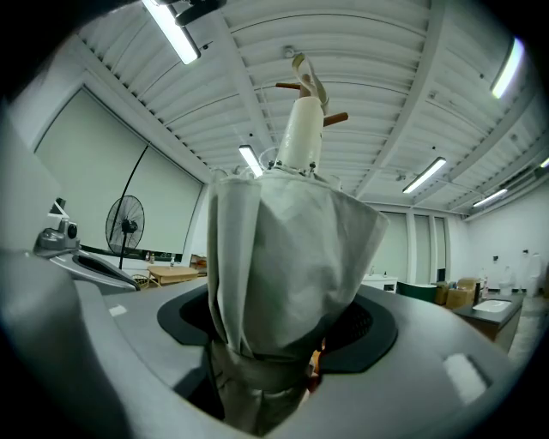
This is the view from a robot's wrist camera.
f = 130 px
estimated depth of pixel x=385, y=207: 116.0 in
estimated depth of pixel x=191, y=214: 117.7 in
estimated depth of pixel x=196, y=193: 120.7 in
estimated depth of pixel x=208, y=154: 100.5 in
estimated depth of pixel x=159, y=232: 86.7 in
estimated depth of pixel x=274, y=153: 86.3 in
